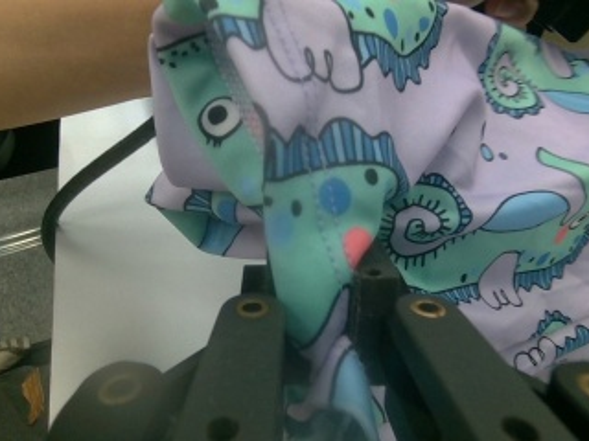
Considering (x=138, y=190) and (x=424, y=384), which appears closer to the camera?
(x=424, y=384)

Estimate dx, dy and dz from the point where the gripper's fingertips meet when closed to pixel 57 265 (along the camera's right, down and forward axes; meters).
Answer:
(-0.168, 0.023, 0.156)

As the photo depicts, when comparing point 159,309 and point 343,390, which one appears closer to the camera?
point 343,390

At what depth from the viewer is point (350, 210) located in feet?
0.278

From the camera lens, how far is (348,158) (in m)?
0.085

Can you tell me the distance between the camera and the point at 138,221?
30.1 cm

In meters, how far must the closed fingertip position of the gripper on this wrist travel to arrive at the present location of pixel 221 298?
0.152

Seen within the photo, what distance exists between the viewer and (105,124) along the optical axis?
16.44 inches

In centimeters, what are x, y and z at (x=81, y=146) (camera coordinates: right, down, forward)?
(-21.1, -7.4, 38.6)

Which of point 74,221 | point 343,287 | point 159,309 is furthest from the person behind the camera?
point 74,221

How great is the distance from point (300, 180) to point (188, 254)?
0.705ft

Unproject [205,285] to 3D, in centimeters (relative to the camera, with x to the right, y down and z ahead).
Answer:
(-5.8, 4.3, 25.8)

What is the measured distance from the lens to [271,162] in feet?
0.247

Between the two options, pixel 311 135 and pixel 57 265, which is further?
pixel 57 265

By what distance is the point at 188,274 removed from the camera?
0.865ft

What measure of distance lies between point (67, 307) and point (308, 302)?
22.1cm

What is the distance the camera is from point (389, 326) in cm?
7.8

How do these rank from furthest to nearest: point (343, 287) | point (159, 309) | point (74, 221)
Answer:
1. point (74, 221)
2. point (159, 309)
3. point (343, 287)

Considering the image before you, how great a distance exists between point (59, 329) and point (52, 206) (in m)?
0.112

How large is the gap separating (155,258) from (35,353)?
0.760 ft

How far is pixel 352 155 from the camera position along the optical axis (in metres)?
0.085

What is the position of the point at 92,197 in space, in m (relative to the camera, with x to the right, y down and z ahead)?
(-0.167, -0.019, 0.324)

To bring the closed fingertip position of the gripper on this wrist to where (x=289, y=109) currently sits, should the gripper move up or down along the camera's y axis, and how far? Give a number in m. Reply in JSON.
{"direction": "up", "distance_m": 0.030}

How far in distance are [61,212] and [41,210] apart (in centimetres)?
122.5

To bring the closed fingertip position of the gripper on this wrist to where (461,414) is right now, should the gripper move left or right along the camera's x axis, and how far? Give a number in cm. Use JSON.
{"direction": "right", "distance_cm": 1.7}

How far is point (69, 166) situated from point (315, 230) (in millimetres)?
357

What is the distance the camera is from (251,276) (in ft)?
0.302
